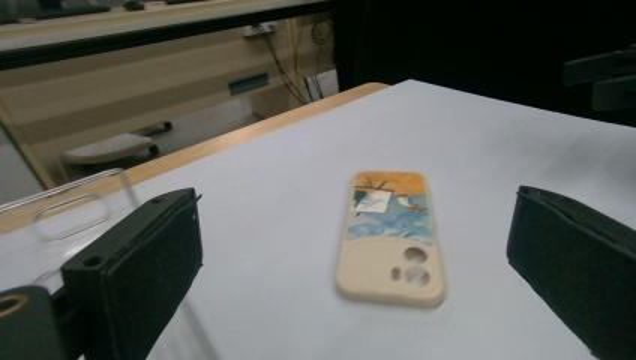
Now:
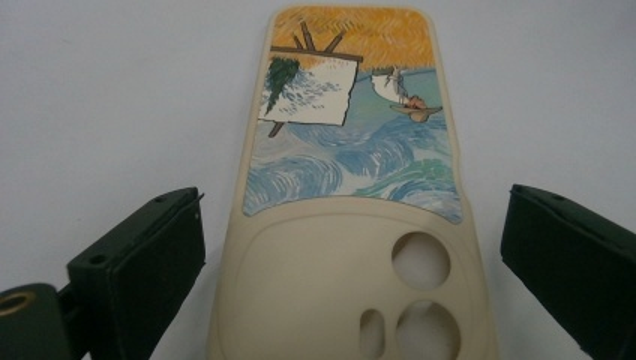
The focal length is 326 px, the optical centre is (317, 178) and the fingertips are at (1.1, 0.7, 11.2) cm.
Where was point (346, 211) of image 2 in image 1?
[386, 239]
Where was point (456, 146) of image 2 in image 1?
[433, 222]
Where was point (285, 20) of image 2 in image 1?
[360, 176]
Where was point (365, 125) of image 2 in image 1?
[394, 213]
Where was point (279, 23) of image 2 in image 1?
[358, 177]
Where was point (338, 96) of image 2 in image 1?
[383, 204]
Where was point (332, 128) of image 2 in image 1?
[381, 214]
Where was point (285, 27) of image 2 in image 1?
[360, 179]
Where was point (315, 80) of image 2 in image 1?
[374, 198]
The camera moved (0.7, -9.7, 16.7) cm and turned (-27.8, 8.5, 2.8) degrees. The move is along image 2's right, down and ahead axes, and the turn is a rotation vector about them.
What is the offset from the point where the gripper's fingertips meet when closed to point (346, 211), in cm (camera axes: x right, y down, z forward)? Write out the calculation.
In image 1: (386, 239)
Lens distortion: small
With the camera's turn undone = (386, 239) rotated by (27.8, -8.5, -2.8) degrees = (336, 75)
Disparity in y = 75 - 211 = -136 px
Pixels from centre = 75 - 178 = -103 px
Depth = (focal length * move down - pixels from centre * move ahead) / disparity = (326 * (-9.7) - (-103) * 16.7) / (-136) = (-3162.2 - (-1720.1)) / (-136) = -1442.1 / (-136) = 10.6 cm
Right of the camera = (x - centre x) * depth / focal length = (346 - 317) * 10.6 / 326 = 0.9 cm
Down from the camera = (y - centre y) * depth / focal length = (211 - 178) * 10.6 / 326 = 1.1 cm
Offset = (right, down, depth) - fingertips = (0.9, 1.1, 10.6) - (1.1, 0.7, 11.2) = (-0.2, 0.4, -0.6) cm
Would the fingertips close on that exact spot? yes
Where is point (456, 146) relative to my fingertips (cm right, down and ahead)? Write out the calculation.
In image 1: (433, 222)
Lens distortion: small
With the camera's turn undone = (433, 222) rotated by (27.8, -8.5, -2.8) degrees = (383, 55)
Disparity in y = 55 - 146 = -91 px
Pixels from centre = 55 - 178 = -123 px
Depth = (focal length * move down - pixels from centre * move ahead) / disparity = (326 * (-9.7) - (-123) * 16.7) / (-91) = (-3162.2 - (-2054.1)) / (-91) = -1108.1 / (-91) = 12.2 cm
Right of the camera = (x - centre x) * depth / focal length = (456 - 317) * 12.2 / 326 = 5.2 cm
Down from the camera = (y - centre y) * depth / focal length = (146 - 178) * 12.2 / 326 = -1.2 cm
Offset = (right, down, depth) - fingertips = (5.2, -1.2, 12.2) - (1.1, 0.7, 11.2) = (4.1, -1.9, 1.0) cm
Would the fingertips close on that exact spot? no
